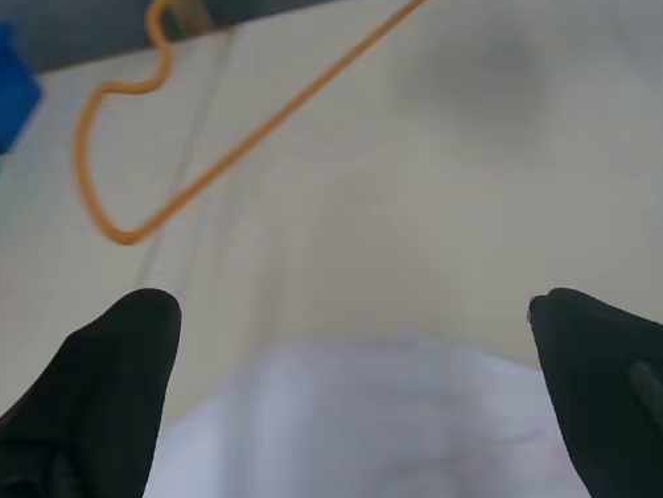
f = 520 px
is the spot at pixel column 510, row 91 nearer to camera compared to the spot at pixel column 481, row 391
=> No.
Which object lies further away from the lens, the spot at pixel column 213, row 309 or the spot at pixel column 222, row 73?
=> The spot at pixel column 222, row 73.
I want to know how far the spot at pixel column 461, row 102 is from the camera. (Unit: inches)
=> ~14.2 inches.
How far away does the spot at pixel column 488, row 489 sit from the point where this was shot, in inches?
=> ~7.9 inches.
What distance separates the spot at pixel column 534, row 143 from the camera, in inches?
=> ~12.5 inches.
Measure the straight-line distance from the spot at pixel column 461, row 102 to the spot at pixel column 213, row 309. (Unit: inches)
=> ~8.5 inches.
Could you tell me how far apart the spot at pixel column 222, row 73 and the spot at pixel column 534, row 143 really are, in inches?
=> ~11.8 inches.
